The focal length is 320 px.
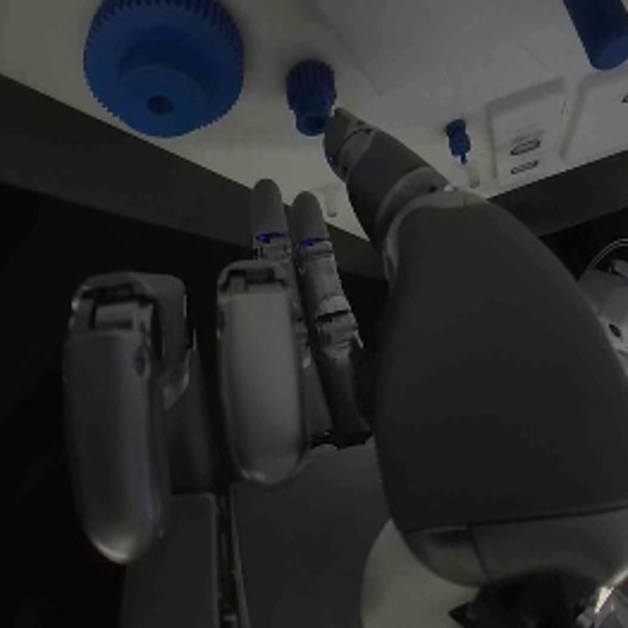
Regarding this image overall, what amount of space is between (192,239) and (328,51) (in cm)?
21.0

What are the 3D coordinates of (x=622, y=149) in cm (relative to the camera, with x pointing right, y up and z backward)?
(29.3, 12.1, -19.7)

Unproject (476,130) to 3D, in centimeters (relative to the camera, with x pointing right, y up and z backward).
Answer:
(10.3, 9.5, -17.6)

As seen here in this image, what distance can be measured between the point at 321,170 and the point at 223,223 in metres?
0.10

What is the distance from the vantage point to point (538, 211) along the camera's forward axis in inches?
14.58

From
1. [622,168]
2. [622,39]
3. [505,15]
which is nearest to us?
[622,39]

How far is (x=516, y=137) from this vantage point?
0.17 m

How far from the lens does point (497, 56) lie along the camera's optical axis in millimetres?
115

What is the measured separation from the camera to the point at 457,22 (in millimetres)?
85

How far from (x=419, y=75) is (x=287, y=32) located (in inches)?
2.16

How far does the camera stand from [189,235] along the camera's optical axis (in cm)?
28.0

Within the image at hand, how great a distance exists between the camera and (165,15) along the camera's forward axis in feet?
0.26

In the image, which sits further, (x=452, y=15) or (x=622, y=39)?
(x=452, y=15)

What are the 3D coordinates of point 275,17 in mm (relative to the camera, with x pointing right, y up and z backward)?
(-18, 83, -96)

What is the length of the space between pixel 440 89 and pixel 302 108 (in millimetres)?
76

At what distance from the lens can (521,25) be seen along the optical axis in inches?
3.20

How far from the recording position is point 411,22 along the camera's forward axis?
8.6cm

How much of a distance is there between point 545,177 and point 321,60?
0.892 feet

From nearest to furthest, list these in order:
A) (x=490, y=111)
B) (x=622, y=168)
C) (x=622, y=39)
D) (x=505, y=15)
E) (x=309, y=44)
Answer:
(x=622, y=39) < (x=505, y=15) < (x=309, y=44) < (x=490, y=111) < (x=622, y=168)

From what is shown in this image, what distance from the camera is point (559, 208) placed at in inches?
14.73

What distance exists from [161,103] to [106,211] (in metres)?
0.15

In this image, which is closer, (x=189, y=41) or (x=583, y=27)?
(x=583, y=27)

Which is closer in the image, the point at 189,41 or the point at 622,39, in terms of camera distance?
the point at 622,39
